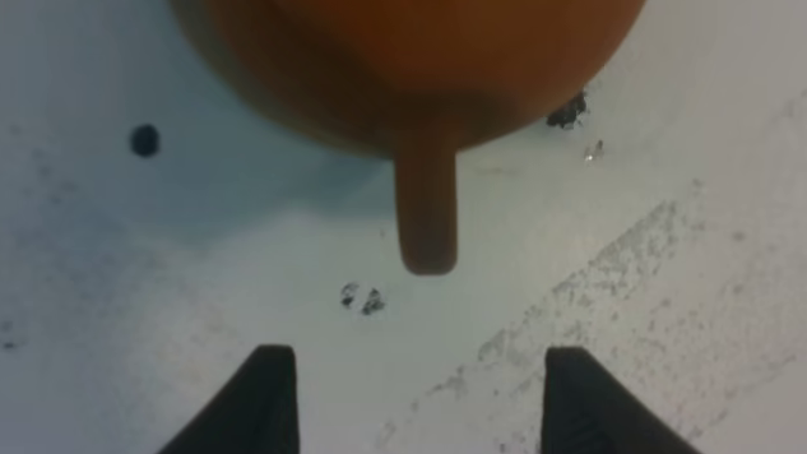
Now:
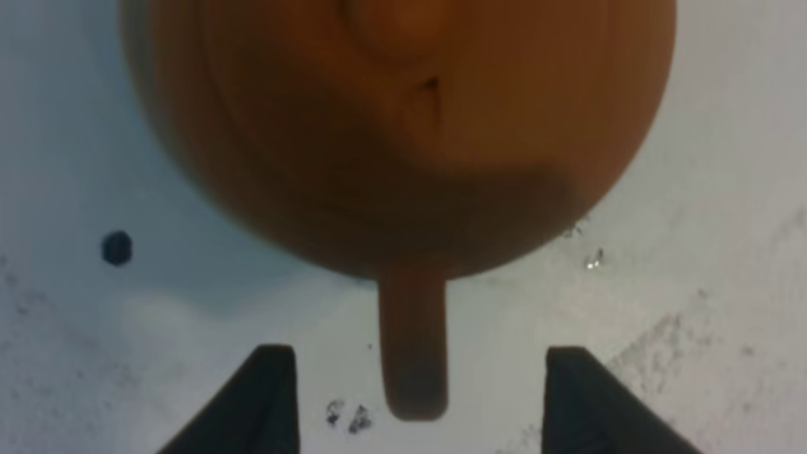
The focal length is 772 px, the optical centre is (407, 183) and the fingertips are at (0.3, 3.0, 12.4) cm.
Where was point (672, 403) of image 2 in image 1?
[666, 286]
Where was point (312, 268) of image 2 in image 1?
[328, 153]
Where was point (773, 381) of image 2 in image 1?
[763, 265]
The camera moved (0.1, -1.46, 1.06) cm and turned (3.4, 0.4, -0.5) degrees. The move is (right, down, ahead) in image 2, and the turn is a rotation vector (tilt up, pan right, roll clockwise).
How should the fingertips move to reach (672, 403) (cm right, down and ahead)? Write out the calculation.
Same point in image 1: (666, 286)
Lens distortion: small
With the camera's turn undone = (666, 286) rotated by (-3.4, -0.4, 0.5) degrees = (661, 335)
Parallax in y = 335 - 403 = -68 px
Pixels from centre = 335 - 183 = 152 px
Depth = (focal length * move down - pixels from centre * move ahead) / parallax = (772 * (-1.46) - 152 * 1.06) / (-68) = (-1127.12 - 161.12) / (-68) = -1288.24 / (-68) = 18.9 cm
Right of the camera = (x - centre x) * depth / focal length = (672 - 407) * 18.9 / 772 = 6.5 cm
Down from the camera = (y - centre y) * depth / focal length = (403 - 183) * 18.9 / 772 = 5.4 cm
From the fingertips = (right, down, depth) - fingertips = (6.5, 5.4, 18.9) - (0.3, 3.0, 12.4) = (6.2, 2.4, 6.5) cm
Between the fingers? no
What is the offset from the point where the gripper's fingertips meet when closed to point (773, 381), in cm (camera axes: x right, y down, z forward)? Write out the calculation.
Same point in image 1: (763, 265)
Lens distortion: small
With the camera's turn undone = (763, 265) rotated by (-3.4, -0.4, 0.5) degrees = (758, 314)
Parallax in y = 314 - 381 = -67 px
Pixels from centre = 314 - 183 = 131 px
Depth = (focal length * move down - pixels from centre * move ahead) / parallax = (772 * (-1.46) - 131 * 1.06) / (-67) = (-1127.12 - 138.86) / (-67) = -1265.98 / (-67) = 18.9 cm
Right of the camera = (x - centre x) * depth / focal length = (773 - 407) * 18.9 / 772 = 9.0 cm
Down from the camera = (y - centre y) * depth / focal length = (381 - 183) * 18.9 / 772 = 4.8 cm
From the fingertips = (right, down, depth) - fingertips = (9.0, 4.8, 18.9) - (0.3, 3.0, 12.4) = (8.7, 1.8, 6.5) cm
Between the fingers? no
